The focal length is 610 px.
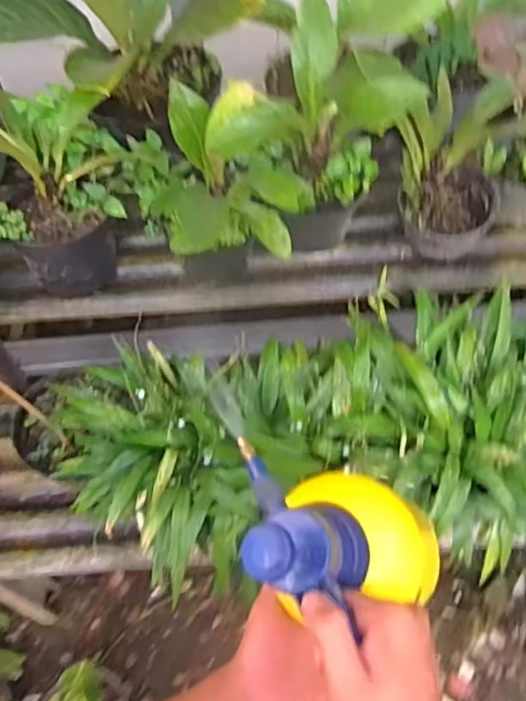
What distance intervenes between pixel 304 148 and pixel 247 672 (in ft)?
2.423

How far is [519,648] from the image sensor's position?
4.857 ft

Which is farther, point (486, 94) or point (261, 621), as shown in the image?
point (486, 94)

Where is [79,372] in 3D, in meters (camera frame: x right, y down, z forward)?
(-0.355, 0.041, 1.192)

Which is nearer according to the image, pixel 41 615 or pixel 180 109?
pixel 180 109

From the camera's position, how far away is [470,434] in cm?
99.9

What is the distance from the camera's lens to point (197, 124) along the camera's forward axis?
35.14 inches

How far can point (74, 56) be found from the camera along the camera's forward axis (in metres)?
0.943

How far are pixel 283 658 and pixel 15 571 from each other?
2.614ft

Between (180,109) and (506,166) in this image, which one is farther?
(506,166)

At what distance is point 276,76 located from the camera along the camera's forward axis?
3.930 ft

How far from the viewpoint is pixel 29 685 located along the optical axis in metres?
1.475

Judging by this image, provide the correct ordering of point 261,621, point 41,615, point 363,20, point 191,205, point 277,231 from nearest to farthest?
point 261,621 < point 191,205 < point 277,231 < point 363,20 < point 41,615

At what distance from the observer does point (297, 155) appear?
0.986m

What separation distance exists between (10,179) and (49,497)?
65.9 centimetres

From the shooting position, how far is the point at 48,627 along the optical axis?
59.88 inches

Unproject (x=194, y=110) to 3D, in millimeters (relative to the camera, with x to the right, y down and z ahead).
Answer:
(-101, -353, 874)

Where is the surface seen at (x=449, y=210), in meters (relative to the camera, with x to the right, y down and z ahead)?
(0.321, -0.241, 1.043)

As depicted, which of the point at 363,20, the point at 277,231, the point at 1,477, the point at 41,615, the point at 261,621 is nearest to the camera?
the point at 261,621

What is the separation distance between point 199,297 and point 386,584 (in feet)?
2.250

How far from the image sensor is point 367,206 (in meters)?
1.239

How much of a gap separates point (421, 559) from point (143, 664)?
116.4 cm

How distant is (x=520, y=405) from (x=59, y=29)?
3.181ft
